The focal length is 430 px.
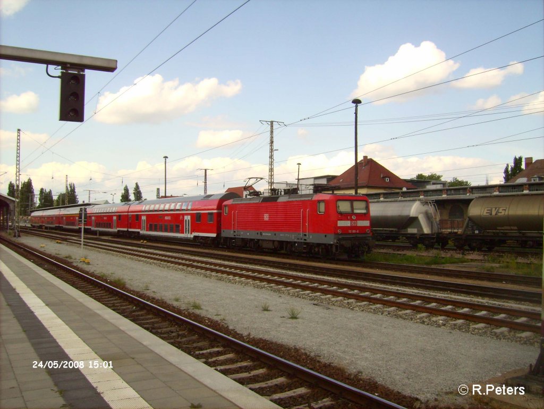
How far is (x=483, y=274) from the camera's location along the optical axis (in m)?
15.6

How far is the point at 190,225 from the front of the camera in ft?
101

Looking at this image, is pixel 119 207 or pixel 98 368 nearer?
pixel 98 368

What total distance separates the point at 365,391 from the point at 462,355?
2.49 metres

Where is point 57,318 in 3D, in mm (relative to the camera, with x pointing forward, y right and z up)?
(8727, -4401, -2339)

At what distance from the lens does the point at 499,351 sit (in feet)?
23.2

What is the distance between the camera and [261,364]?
20.7 feet

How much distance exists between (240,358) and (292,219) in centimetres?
1477

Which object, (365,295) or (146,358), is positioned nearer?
(146,358)

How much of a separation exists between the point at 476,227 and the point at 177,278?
1818 cm

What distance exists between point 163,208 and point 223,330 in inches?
1085

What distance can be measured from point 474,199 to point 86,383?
2494cm

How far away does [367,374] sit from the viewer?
597 cm

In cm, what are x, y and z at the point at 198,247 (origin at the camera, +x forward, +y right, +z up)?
(3066, -529, -306)

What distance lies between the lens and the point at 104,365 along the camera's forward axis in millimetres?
5840

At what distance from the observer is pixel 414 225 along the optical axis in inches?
1065

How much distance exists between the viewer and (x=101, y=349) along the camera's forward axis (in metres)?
6.62

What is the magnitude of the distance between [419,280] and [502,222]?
12484 mm

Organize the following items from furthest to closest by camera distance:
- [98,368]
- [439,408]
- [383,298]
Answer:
[383,298] > [98,368] > [439,408]

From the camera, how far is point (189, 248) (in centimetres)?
2922

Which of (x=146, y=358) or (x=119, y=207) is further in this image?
(x=119, y=207)

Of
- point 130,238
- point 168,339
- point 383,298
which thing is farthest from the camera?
point 130,238

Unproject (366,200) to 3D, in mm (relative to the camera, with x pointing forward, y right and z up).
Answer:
(20750, 4592, 181)
